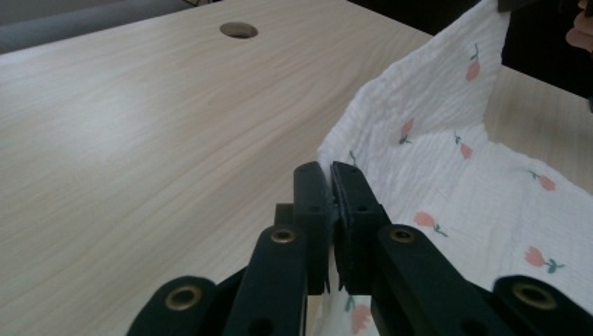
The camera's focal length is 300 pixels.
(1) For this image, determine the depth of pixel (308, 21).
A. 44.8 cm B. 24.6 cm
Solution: A
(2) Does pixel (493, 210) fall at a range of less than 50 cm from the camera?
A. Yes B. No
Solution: A
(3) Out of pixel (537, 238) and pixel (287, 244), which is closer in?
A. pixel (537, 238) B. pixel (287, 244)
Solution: B
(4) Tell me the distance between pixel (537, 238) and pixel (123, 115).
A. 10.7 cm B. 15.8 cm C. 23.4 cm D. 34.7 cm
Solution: D
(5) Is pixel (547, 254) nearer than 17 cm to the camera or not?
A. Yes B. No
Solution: B
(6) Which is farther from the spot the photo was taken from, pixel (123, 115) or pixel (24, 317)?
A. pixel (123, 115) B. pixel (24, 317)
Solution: A
